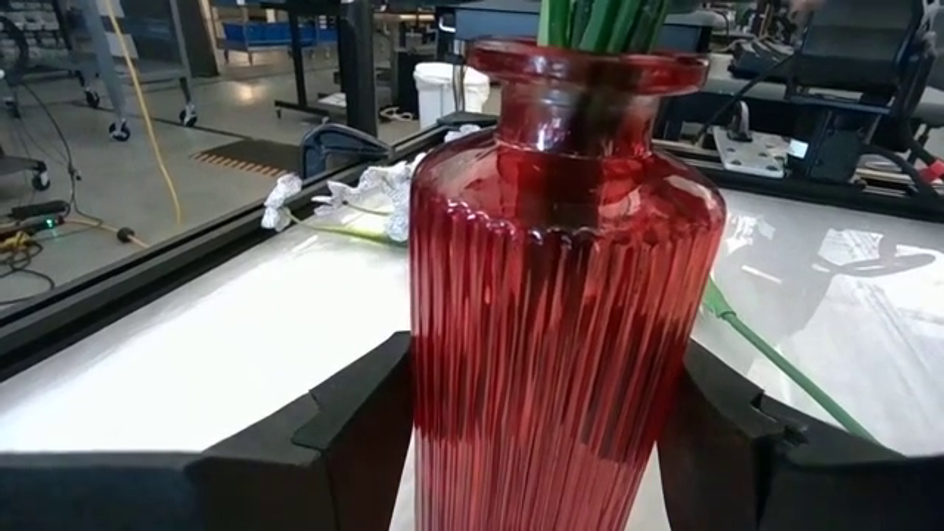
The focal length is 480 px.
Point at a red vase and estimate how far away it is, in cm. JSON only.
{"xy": [561, 297], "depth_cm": 7.0}
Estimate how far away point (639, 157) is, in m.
0.073
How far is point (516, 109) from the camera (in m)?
0.071
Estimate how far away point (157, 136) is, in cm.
320.9
